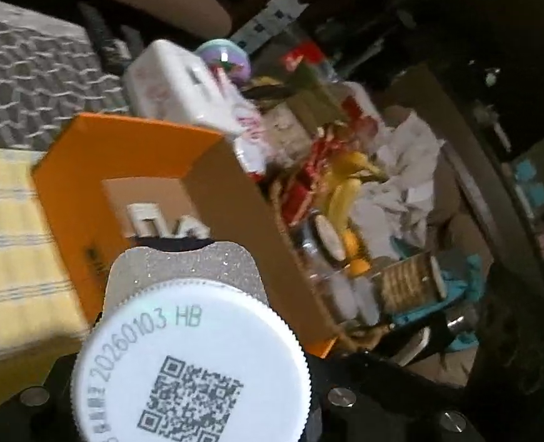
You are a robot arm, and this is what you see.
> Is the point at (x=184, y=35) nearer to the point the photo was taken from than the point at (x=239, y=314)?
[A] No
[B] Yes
[A] No
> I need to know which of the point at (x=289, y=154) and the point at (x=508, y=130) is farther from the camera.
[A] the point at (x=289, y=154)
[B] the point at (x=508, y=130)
[B] the point at (x=508, y=130)
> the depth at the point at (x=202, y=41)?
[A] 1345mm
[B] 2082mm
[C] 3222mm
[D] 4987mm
[A] 1345mm
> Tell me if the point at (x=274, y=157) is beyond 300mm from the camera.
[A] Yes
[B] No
[A] Yes
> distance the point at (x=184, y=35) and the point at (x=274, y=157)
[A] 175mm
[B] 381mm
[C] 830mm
[C] 830mm
